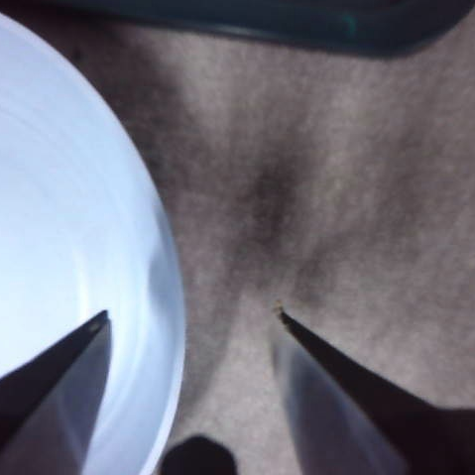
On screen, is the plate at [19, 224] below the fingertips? no
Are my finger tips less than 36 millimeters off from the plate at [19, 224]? no
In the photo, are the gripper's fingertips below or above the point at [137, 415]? above
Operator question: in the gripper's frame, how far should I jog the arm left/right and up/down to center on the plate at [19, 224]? left 59 millimeters; up 20 millimeters
